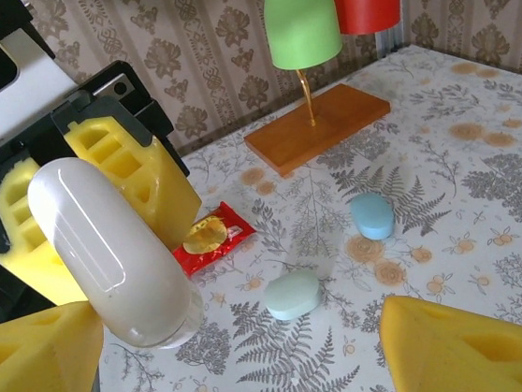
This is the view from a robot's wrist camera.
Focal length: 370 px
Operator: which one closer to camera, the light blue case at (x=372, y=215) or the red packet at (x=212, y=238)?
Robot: light blue case
